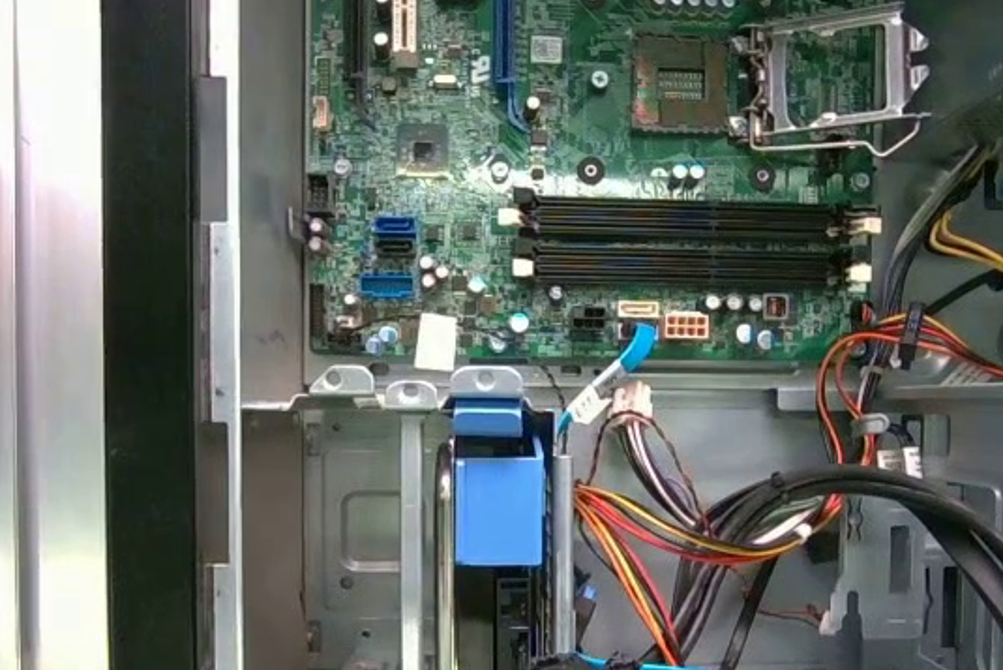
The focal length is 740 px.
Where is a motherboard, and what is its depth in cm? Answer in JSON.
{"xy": [540, 169], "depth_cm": 31.7}
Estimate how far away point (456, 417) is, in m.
0.173
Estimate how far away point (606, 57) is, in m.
0.318
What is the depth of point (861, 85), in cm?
32.2
